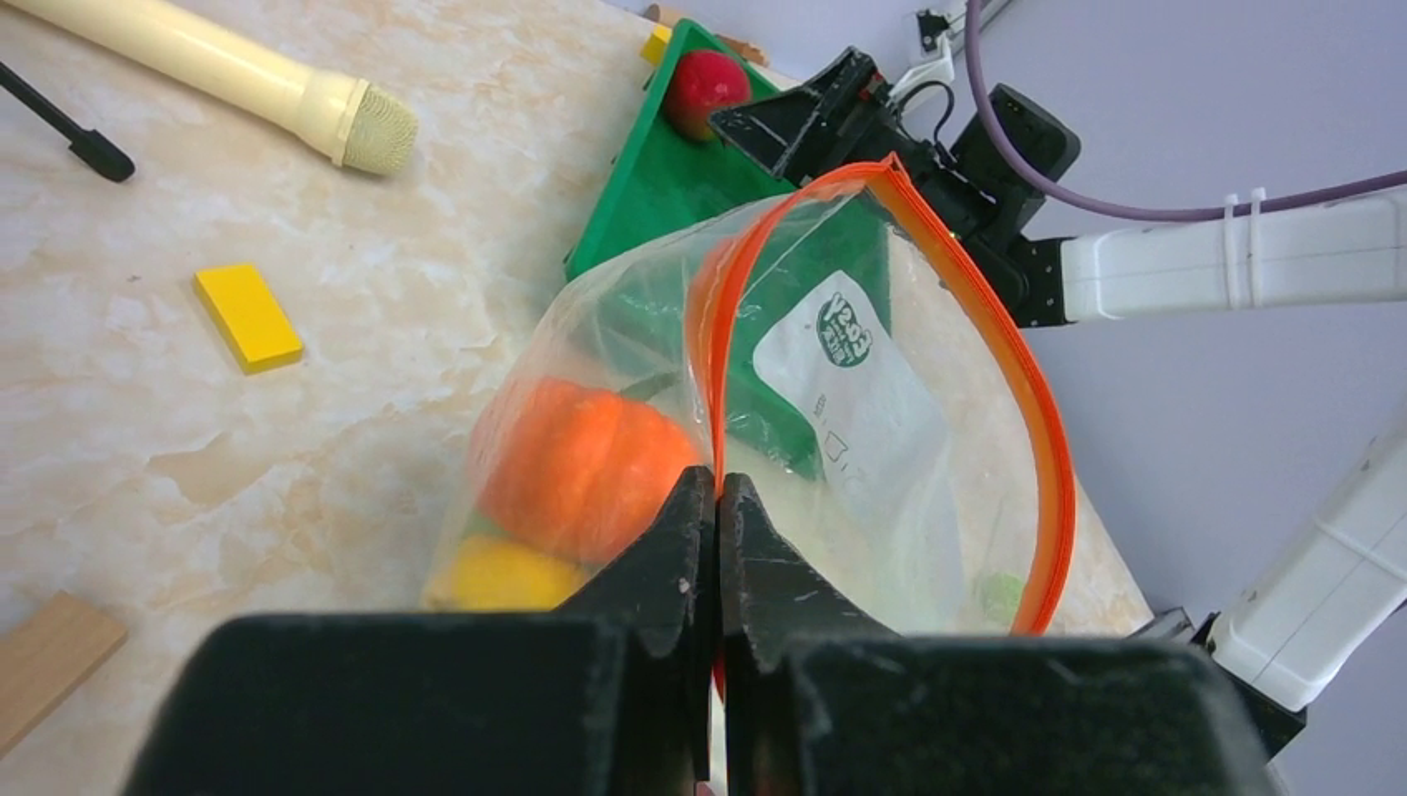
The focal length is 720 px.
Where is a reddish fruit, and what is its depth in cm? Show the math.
Pixel: (710, 87)
Edges: (672, 125), (733, 59)
Span in pixels = √((733 − 672)² + (125 − 59)²) = 90 px
Actual span ≈ 7.4 cm
Depth = focal length × actual span ÷ span in pixels = 720 × 7.4 ÷ 90 = 59.2 cm
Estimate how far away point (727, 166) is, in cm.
65.8
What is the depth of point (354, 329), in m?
0.362
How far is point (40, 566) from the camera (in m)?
0.248
